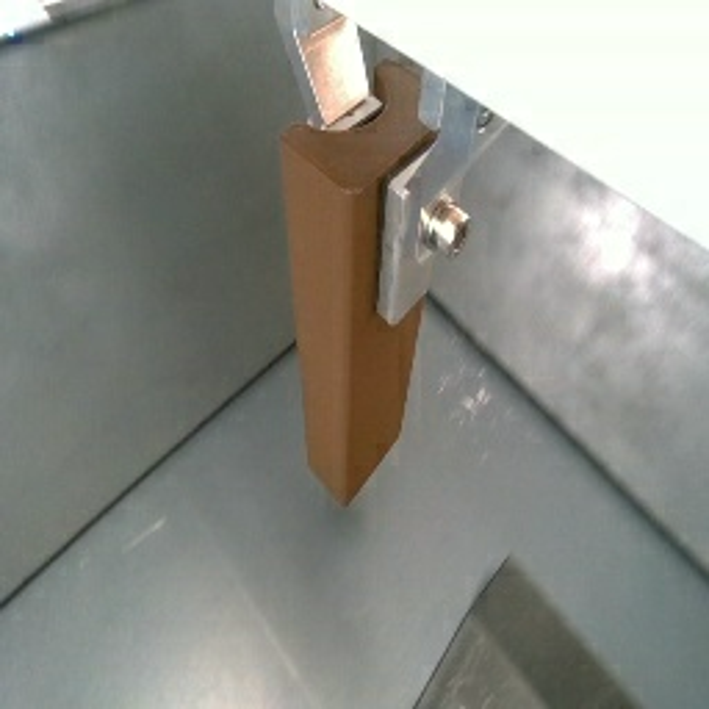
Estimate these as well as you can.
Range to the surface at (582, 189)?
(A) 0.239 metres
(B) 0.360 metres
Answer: B
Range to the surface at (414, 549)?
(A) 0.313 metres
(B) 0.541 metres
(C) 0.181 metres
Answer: A
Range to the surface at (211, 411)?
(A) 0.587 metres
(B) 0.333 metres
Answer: B
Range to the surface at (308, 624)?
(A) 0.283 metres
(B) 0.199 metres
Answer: A
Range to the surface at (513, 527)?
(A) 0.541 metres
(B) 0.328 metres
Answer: B
